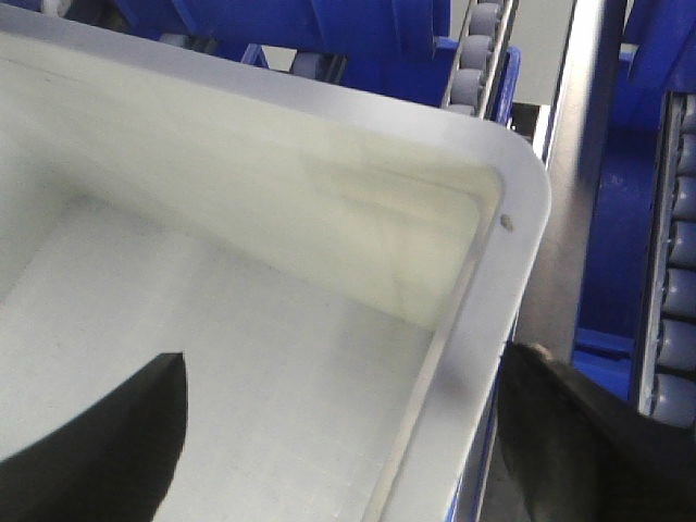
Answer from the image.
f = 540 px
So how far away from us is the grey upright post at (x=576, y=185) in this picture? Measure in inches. Around 14.8 in.
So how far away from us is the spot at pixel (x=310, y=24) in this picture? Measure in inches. Around 17.2 in.
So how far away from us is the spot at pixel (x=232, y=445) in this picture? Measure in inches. Around 14.0 in.
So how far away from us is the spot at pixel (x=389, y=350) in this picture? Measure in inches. Around 14.5 in.
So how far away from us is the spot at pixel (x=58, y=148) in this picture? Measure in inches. Around 14.3 in.
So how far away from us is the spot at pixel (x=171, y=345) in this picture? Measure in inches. Around 15.7 in.
